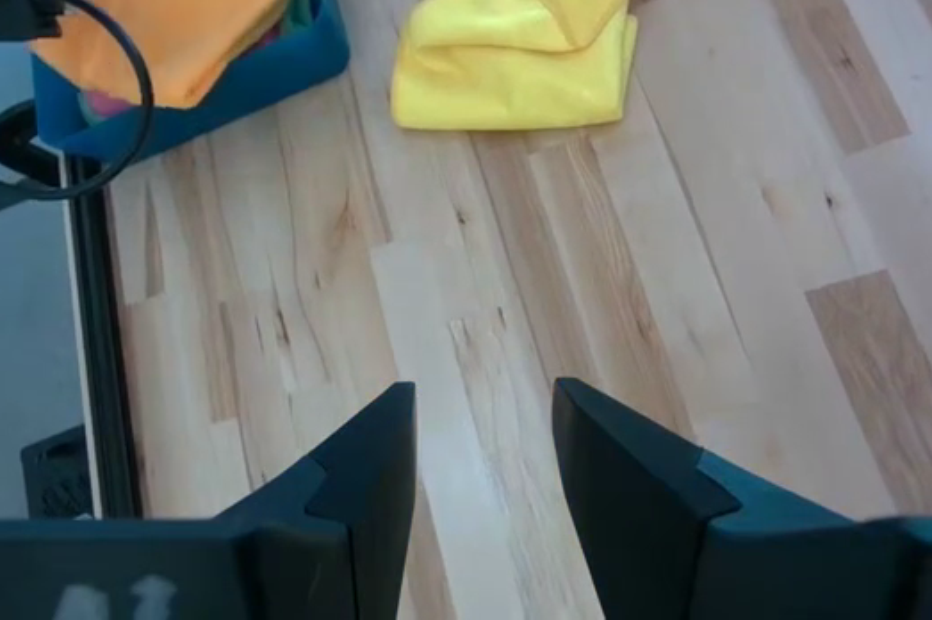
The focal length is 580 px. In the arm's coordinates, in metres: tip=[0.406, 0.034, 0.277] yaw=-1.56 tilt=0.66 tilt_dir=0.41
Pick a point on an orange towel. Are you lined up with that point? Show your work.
Orange towel: pixel (195, 20)
Going straight down, the gripper lands at: (570, 438)
Error right in the picture ≈ -0.249 m
Error up in the picture ≈ 0.303 m
Picture right, in the arm's axes = (cos(yaw), sin(yaw)) = (cos(-1.56), sin(-1.56)) = (0.011, -1.000)
Picture up, in the arm's axes = (-sin(yaw), cos(yaw)) = (1.000, 0.011)
Move = error right × picture right + error up × picture up = -0.249 × (0.011, -1.000) + 0.303 × (1.000, 0.011) = (0.300, 0.252) m
New position = tip + move = (0.406, 0.034) + (0.300, 0.252) = (0.706, 0.286) m
Distance to move = √(0.300² + 0.252²) = 0.392 m
Lined up (within 0.02 m)? 0.392 ≥ 0.02, so no
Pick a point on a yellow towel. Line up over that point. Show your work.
Yellow towel: pixel (519, 43)
Going straight down, the gripper lands at: (570, 438)
Error right in the picture ≈ -0.014 m
Error up in the picture ≈ 0.258 m
Picture right, in the arm's axes = (cos(yaw), sin(yaw)) = (cos(-1.56), sin(-1.56)) = (0.011, -1.000)
Picture up, in the arm's axes = (-sin(yaw), cos(yaw)) = (1.000, 0.011)
Move = error right × picture right + error up × picture up = -0.014 × (0.011, -1.000) + 0.258 × (1.000, 0.011) = (0.258, 0.017) m
New position = tip + move = (0.406, 0.034) + (0.258, 0.017) = (0.664, 0.051) m
Distance to move = √(0.258² + 0.017²) = 0.259 m
Lined up before the move (within 0.02 m)? 0.259 ≥ 0.02, so no
